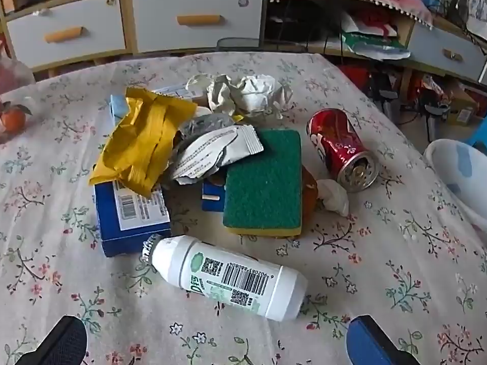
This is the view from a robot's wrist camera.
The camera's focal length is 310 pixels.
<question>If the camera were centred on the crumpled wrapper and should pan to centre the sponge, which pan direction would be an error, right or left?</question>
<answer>left</answer>
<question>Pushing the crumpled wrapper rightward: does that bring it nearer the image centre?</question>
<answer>yes</answer>
